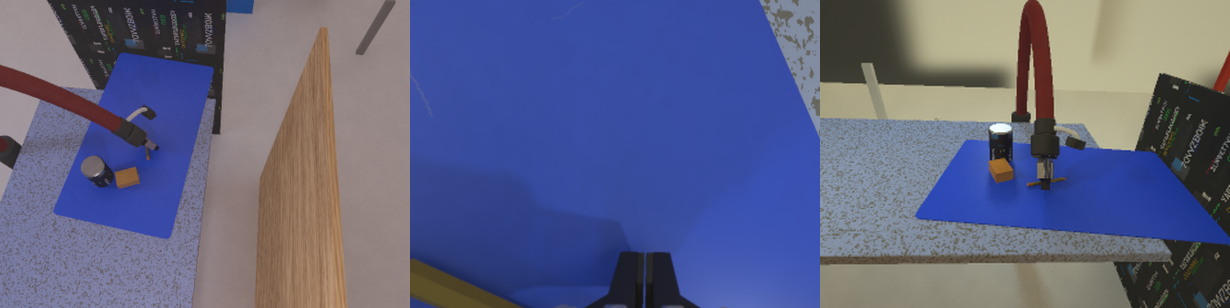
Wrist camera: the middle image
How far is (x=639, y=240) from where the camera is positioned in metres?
0.131

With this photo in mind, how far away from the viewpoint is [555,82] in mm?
124

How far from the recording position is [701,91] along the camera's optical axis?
14.6 cm

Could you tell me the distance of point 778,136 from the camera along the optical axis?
16.1cm

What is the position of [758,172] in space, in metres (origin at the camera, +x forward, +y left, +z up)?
(0.155, -0.073, -0.009)

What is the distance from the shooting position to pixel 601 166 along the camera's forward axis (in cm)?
12.8

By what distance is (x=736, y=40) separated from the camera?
0.155 metres

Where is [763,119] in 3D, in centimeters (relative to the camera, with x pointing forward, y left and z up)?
(15.8, -7.6, 1.8)

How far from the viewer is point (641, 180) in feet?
0.436

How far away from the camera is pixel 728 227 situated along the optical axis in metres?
0.147

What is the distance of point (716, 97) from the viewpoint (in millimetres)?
149
